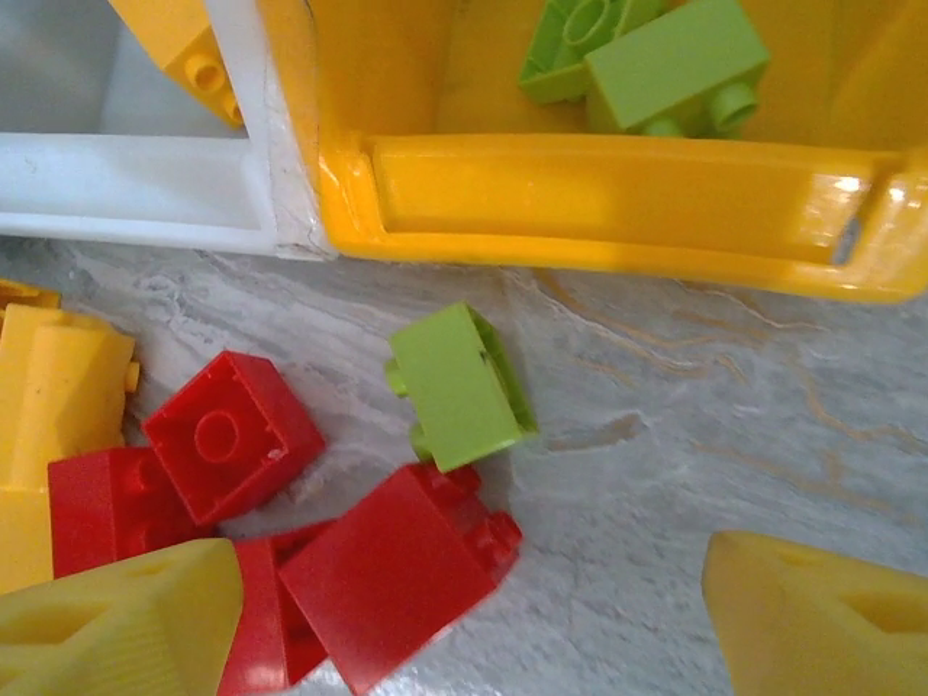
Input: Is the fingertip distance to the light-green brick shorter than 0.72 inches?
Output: no
